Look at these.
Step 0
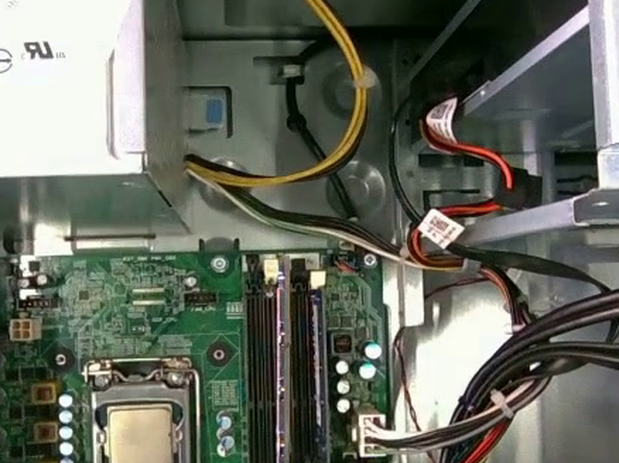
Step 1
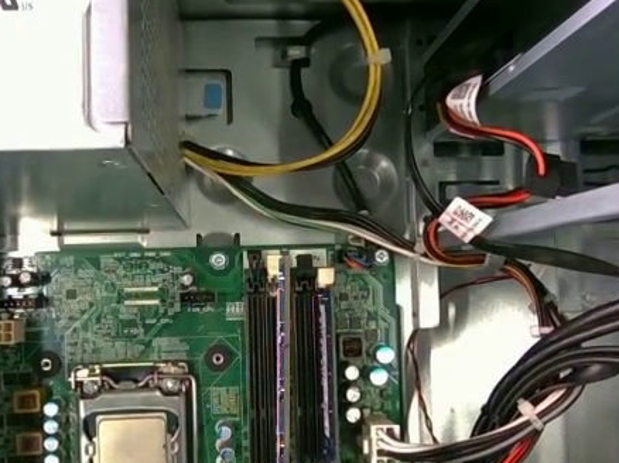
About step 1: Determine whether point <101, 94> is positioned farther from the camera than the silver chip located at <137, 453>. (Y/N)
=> N
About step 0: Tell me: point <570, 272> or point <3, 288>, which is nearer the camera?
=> point <570, 272>
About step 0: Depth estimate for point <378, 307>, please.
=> 0.276 m
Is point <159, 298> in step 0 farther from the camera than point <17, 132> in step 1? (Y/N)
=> Y
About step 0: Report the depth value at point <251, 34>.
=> 0.289 m
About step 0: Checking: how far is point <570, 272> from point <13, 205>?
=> 0.195 m
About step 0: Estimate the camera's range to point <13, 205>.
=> 0.163 m
